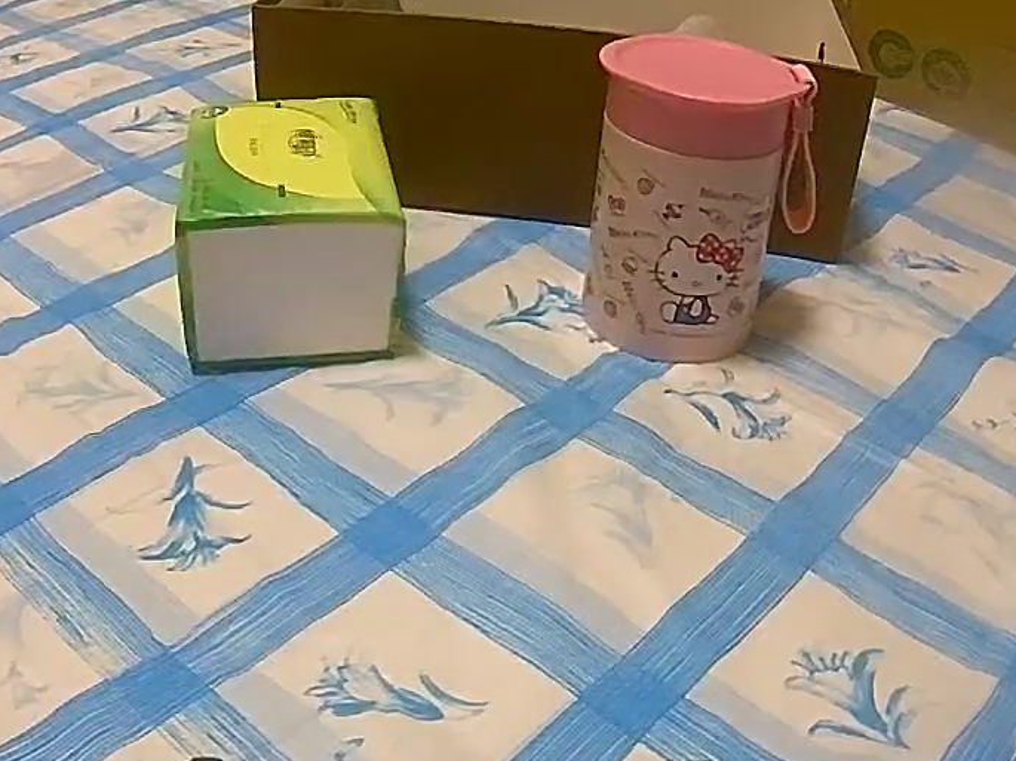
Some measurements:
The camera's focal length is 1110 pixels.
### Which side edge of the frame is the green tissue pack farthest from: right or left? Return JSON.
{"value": "right"}

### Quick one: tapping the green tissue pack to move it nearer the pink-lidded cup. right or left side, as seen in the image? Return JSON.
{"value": "left"}

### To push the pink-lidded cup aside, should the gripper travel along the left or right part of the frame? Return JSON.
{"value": "right"}

